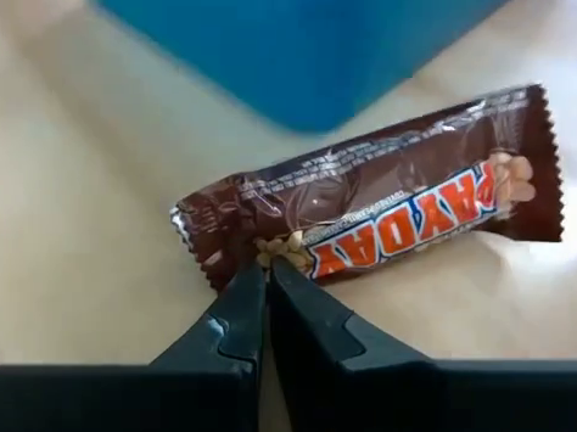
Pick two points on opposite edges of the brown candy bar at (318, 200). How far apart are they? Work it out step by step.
Real size ~ 9.8 cm
Edges: (174, 224), (557, 161)
Size in pixels = sqrt((557 - 174)**2 + (224 - 161)**2) = 388 px
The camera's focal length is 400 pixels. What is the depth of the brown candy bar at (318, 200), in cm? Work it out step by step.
Distance from the camera = focal length * real size / size in pixels = 400 * 9.8 / 388 = 10.1 cm
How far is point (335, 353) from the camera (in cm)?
6.2
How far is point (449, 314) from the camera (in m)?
0.101
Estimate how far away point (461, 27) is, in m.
0.163
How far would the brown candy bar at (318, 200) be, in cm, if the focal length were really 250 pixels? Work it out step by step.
Distance from the camera = focal length * real size / size in pixels = 250 * 9.8 / 388 = 6.3 cm
